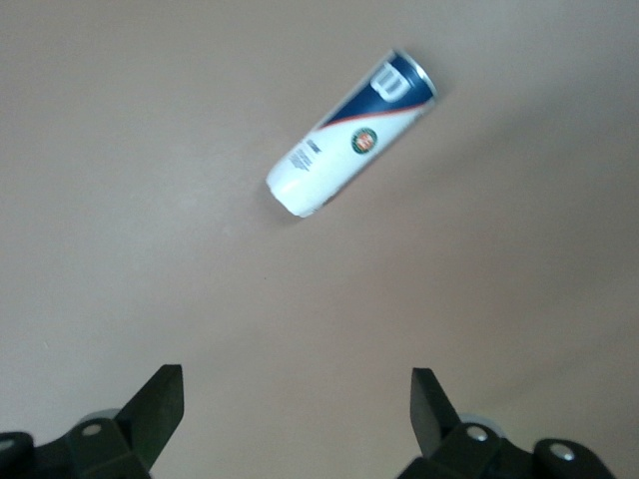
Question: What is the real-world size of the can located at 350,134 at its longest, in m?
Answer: 0.211

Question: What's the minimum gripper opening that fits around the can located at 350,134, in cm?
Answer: 7.2

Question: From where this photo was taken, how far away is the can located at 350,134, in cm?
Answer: 42.2

